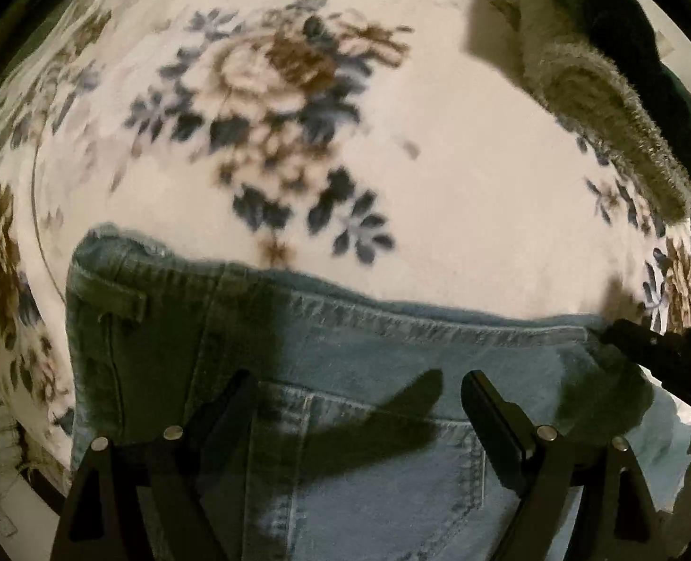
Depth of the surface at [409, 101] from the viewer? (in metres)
0.124 metres
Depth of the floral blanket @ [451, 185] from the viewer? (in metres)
0.119 metres
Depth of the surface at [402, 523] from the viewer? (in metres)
0.095 metres
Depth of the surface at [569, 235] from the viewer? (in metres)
0.121 metres
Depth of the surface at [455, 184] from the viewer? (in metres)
0.120 metres
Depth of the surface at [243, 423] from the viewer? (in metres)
0.088 metres
